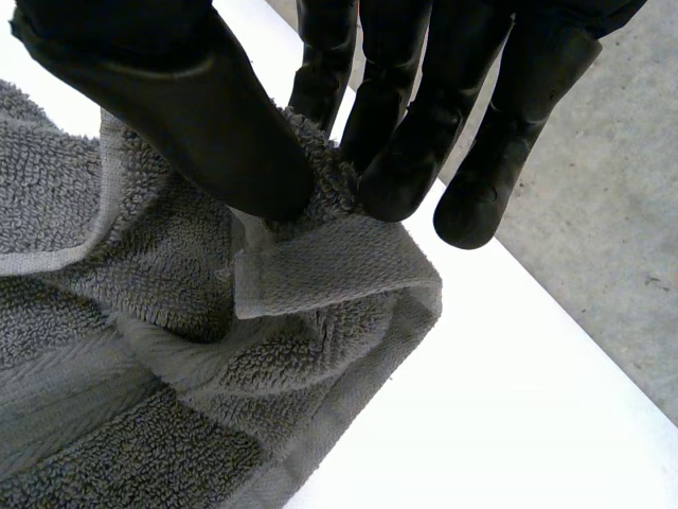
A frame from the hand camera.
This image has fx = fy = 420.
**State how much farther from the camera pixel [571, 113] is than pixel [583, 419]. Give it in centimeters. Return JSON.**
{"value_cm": 15.1}

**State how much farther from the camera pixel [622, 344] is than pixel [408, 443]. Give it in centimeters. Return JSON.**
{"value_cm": 32.6}

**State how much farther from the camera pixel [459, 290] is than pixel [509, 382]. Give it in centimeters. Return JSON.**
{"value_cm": 6.0}

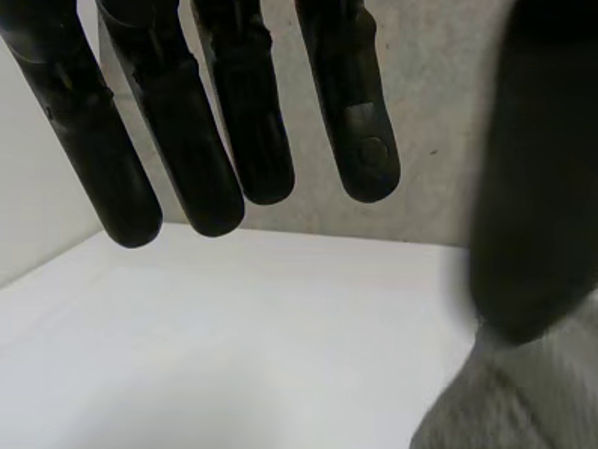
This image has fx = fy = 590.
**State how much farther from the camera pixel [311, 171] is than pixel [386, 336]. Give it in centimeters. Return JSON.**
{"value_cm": 23.3}

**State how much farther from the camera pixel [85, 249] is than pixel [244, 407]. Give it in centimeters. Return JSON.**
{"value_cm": 26.3}

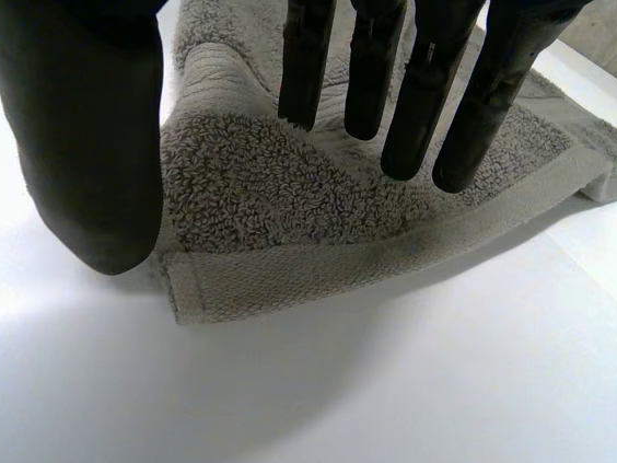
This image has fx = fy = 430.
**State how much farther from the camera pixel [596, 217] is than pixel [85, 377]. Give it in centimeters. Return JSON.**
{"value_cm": 11.8}

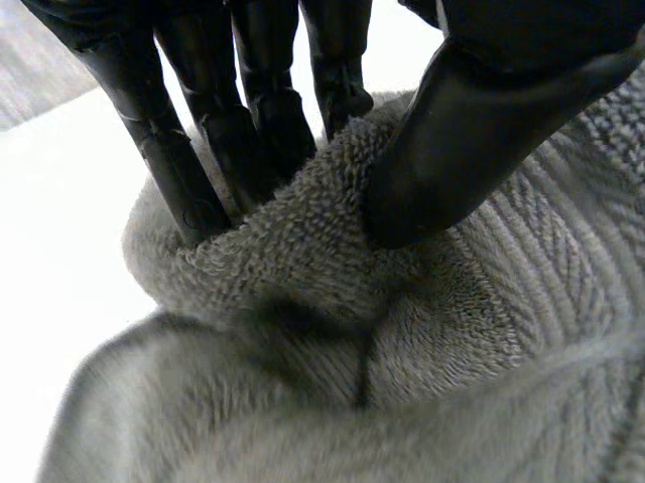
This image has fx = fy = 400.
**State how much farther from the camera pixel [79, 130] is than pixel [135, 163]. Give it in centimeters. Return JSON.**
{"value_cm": 12.4}

